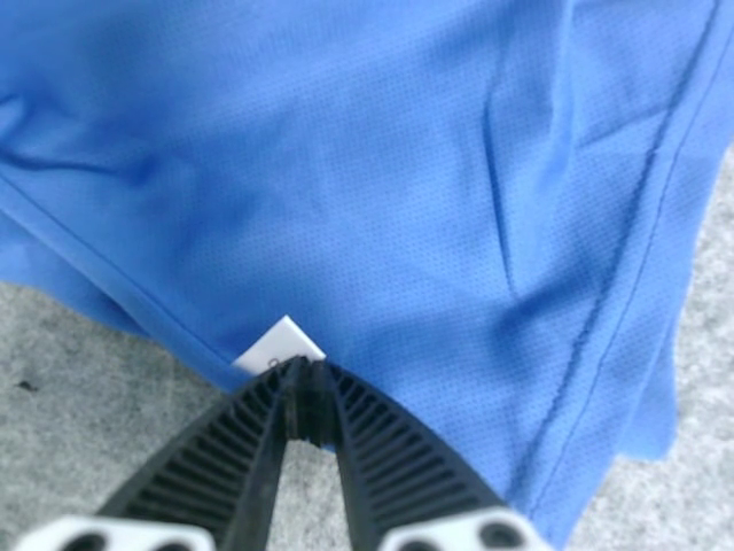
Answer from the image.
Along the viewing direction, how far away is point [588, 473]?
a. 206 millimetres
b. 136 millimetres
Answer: b
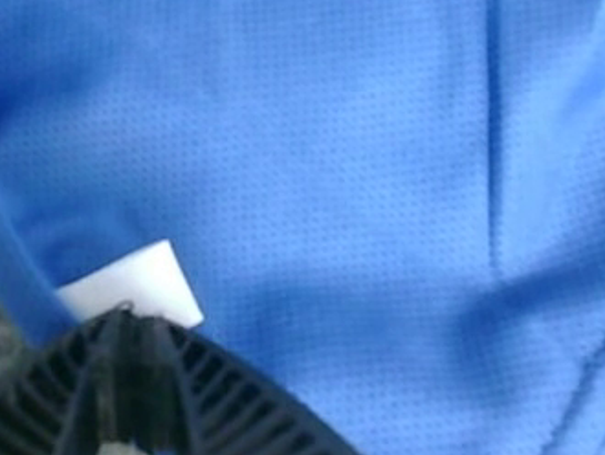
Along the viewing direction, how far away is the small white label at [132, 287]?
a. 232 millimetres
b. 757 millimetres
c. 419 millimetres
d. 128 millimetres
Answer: d
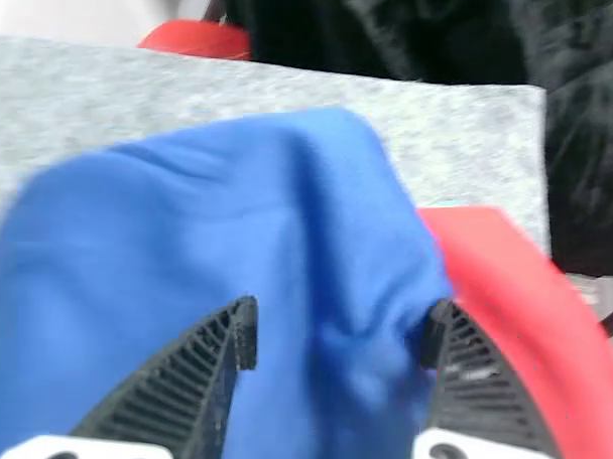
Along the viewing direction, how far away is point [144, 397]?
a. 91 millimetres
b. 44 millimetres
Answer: a
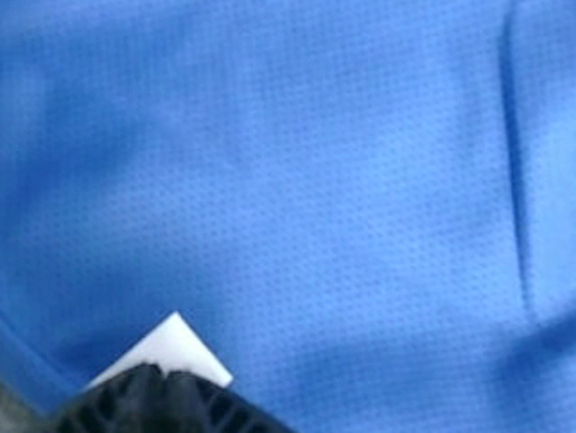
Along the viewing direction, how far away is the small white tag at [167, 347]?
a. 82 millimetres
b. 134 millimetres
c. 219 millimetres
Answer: b
